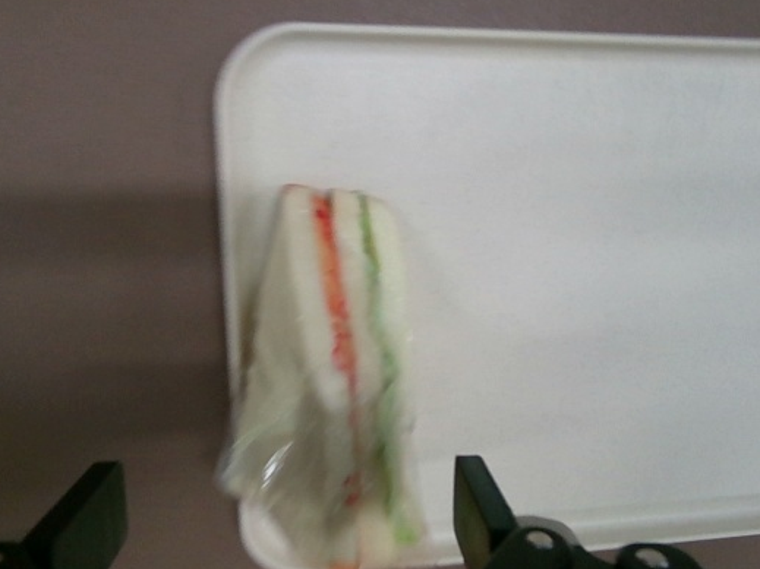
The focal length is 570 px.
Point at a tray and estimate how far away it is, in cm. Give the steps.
Location: (598, 212)
Edges: (523, 32), (523, 512)
Size in pixels = 512 − 32 = 480 px
True size ≈ 24.8 cm
Depth = focal length × true size ÷ size in pixels = 570 × 24.8 ÷ 480 = 29.4 cm
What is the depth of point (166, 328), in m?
0.26
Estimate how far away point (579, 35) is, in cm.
25.3
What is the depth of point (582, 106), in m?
0.26
